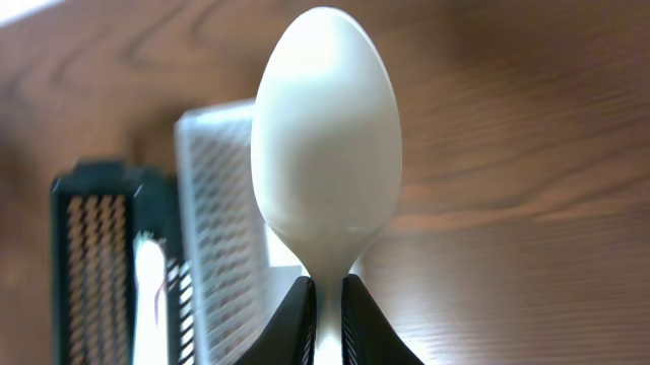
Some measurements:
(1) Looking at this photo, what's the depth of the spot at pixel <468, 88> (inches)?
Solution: 11.1
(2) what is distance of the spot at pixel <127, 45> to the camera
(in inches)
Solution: 15.0
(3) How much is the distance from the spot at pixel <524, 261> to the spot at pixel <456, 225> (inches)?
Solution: 2.3
